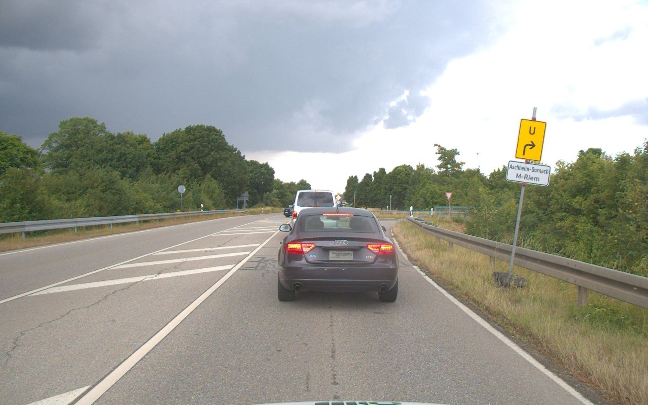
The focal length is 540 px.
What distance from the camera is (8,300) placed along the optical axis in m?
8.10

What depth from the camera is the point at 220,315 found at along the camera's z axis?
7.21m

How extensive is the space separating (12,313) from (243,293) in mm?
3257

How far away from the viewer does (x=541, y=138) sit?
875 centimetres

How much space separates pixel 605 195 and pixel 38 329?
1030 inches

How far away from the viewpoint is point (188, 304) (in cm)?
802

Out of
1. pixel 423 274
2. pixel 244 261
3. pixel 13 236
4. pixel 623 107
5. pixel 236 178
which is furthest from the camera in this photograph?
pixel 236 178

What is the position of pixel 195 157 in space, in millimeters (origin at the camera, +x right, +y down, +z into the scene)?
(-18591, -5484, 75740)

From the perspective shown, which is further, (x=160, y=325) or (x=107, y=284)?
(x=107, y=284)

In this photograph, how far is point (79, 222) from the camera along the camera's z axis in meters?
21.9

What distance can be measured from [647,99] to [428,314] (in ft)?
12.0

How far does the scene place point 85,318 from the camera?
701 centimetres

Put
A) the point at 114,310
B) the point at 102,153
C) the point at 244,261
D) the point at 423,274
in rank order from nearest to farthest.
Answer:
1. the point at 114,310
2. the point at 423,274
3. the point at 244,261
4. the point at 102,153

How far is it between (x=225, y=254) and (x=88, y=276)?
5.01m

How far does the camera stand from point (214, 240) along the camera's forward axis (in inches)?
819

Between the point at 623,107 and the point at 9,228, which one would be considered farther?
the point at 9,228

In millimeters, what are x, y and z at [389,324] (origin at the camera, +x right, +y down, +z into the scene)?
(750, 1496, 6826)

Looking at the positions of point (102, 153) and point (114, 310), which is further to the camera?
point (102, 153)

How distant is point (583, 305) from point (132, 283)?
294 inches

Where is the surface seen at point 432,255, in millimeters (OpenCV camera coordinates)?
(2641, 1381, 13943)

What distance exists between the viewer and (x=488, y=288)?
27.4 ft

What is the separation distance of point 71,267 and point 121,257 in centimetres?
238

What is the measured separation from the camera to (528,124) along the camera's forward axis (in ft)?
28.6
